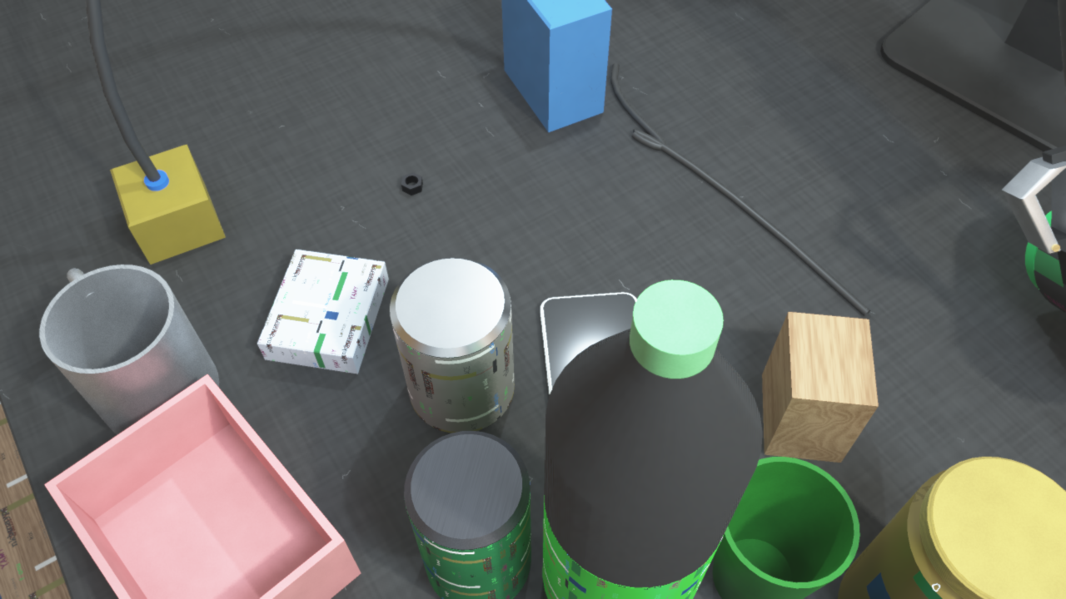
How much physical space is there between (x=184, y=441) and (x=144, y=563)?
0.079 metres

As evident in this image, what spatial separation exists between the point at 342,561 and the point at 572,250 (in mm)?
297

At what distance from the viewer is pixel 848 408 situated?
548 millimetres

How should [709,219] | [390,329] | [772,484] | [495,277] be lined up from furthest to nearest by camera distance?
[709,219], [390,329], [495,277], [772,484]

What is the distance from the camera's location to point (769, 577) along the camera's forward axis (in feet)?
1.538

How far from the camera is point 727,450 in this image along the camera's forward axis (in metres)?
0.339

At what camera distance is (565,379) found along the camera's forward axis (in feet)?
1.212

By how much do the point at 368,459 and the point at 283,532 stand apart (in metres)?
0.071

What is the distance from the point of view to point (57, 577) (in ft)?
4.292

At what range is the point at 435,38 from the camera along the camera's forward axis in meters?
0.854

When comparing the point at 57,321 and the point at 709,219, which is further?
the point at 709,219

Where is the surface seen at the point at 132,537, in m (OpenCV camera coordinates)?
(-0.256, 0.152, 0.579)

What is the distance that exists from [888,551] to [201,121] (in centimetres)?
64.0

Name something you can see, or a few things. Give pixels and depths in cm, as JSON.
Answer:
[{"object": "nut", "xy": [410, 180], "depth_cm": 74.9}, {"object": "cup", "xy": [786, 533], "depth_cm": 55.6}]

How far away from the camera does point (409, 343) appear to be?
1.766 feet

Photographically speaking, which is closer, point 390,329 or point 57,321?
point 57,321

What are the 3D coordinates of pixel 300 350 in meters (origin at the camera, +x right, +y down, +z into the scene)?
(-0.163, 0.036, 0.635)

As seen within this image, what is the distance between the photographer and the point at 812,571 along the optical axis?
1.735 feet
